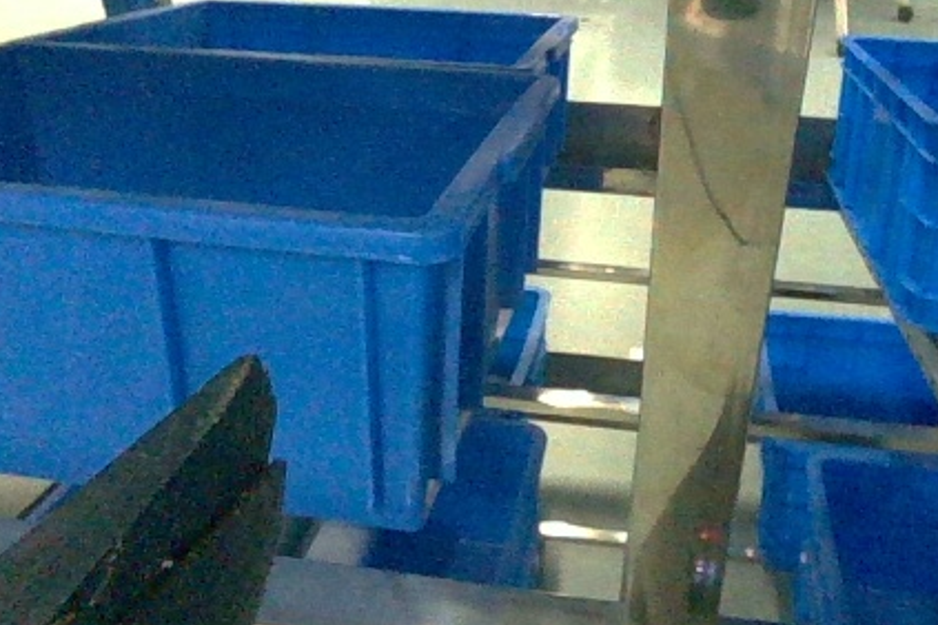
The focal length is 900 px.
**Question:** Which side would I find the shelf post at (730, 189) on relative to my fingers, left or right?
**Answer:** For the shelf post at (730, 189), it's right.

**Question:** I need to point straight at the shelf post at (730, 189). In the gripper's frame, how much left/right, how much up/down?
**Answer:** Move 4 cm to the right and 6 cm down.

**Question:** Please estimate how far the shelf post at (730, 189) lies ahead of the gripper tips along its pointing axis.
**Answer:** Something like 15 cm.

